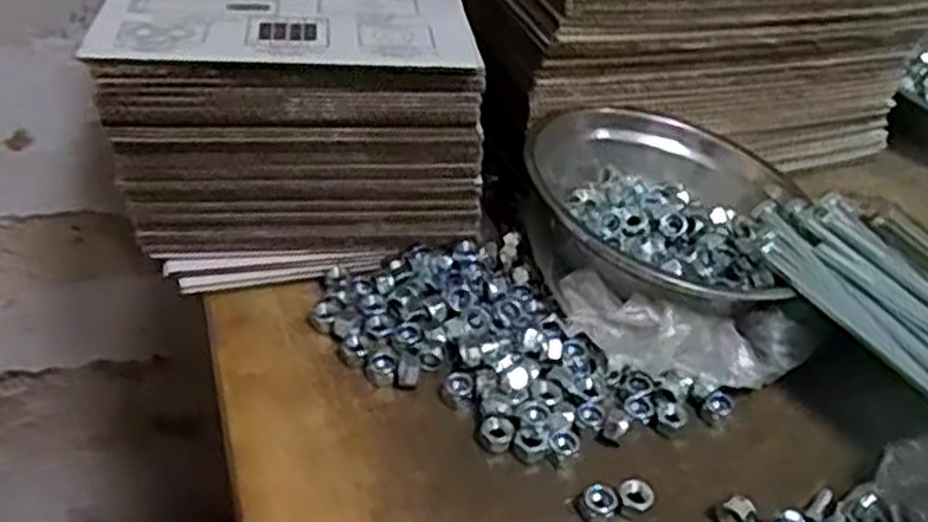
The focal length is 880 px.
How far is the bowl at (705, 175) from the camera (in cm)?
59.9
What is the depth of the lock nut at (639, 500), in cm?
46.9
